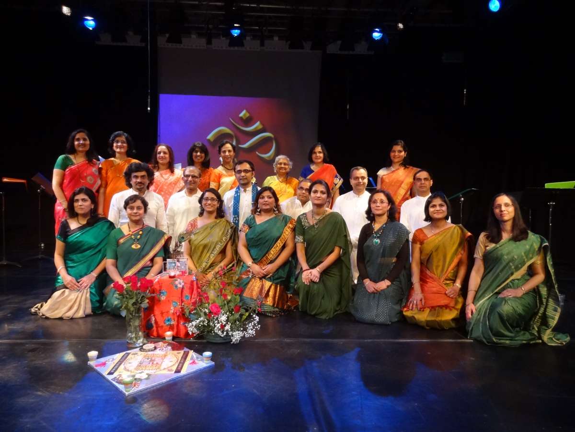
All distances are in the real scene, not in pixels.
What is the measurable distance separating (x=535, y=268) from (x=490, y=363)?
87cm

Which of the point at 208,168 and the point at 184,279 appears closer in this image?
the point at 184,279

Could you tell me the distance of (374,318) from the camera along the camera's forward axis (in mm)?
3438

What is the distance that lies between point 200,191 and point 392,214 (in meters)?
1.89

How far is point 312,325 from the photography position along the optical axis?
3.41m

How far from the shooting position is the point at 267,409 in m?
2.07

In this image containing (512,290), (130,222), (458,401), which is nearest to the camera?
(458,401)

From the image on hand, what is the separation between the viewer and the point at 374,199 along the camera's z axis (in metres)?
3.64

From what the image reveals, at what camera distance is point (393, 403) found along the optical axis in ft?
7.02

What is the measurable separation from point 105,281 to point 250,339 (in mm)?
1542

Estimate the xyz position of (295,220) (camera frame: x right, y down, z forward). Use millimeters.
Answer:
(77, 38, 4074)

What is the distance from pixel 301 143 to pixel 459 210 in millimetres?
2838

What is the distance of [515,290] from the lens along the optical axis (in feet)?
10.2

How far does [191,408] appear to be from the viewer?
2.08 meters

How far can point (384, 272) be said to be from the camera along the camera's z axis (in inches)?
143

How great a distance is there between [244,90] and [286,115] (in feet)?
2.57

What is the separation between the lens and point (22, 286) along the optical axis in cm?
455

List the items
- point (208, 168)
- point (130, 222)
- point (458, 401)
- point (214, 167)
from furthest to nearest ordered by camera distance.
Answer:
point (214, 167)
point (208, 168)
point (130, 222)
point (458, 401)

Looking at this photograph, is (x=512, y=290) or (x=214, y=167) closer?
(x=512, y=290)

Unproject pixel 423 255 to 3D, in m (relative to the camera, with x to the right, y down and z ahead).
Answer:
(1.08, 0.31, 3.50)

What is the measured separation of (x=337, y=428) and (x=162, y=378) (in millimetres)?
978

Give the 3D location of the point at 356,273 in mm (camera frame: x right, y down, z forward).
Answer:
(703, 582, 4488)

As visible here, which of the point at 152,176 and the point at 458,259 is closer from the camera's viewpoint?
the point at 458,259
